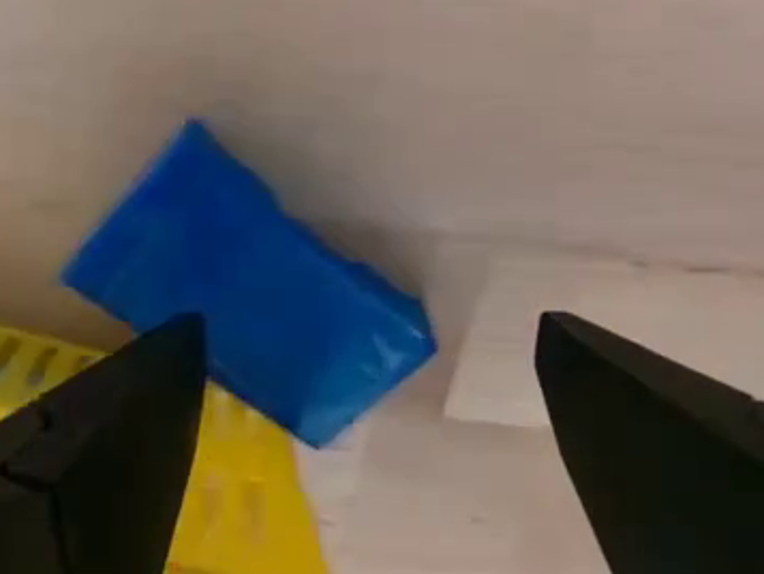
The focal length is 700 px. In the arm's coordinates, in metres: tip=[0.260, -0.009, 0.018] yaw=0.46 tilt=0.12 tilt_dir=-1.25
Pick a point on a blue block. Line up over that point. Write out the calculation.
Blue block: at (257, 300)
Spot straight below the gripper: (378, 295)
Error right in the image ~ -0.020 m
Error up in the image ~ 0.000 m
Image right, in the arm's axes = (cos(yaw), sin(yaw)) = (cos(0.46), sin(0.46)) = (0.896, 0.444)
Image up, in the arm's axes = (-sin(yaw), cos(yaw)) = (-0.444, 0.896)
Move = error right * image right + error up * image up = -0.020 * (0.896, 0.444) + 0.000 * (-0.444, 0.896) = (-0.018, -0.009) m
Goal = tip + move = (0.260, -0.009) + (-0.018, -0.009) = (0.242, -0.018) m
Length of the move = sqrt((-0.018)**2 + (-0.009)**2) = 0.02012 m
Lined up before moving (within 0.02 m)? 0.02012 >= 0.02, so no
